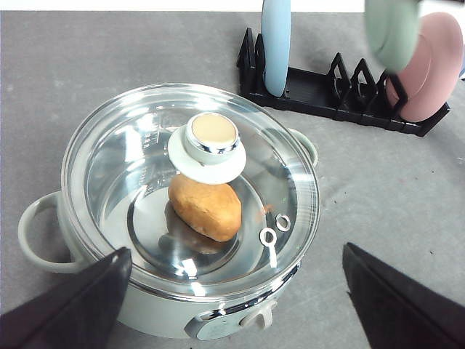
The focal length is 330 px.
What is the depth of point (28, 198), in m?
0.407
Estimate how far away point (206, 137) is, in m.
0.275
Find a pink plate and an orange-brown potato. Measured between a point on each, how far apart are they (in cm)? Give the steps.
Pink plate: at (429, 65), depth ≈ 57.2 cm
Orange-brown potato: at (205, 207), depth ≈ 34.7 cm
Offset in the image plane ≈ 42.4 cm
Depth offset = 57.2 - 34.7 = 22.5 cm
Distance = sqrt(offset in the image plane^2 + depth offset^2) = sqrt(42.4^2 + 22.5^2) = 48.0 cm
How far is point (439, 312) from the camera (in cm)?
7.9
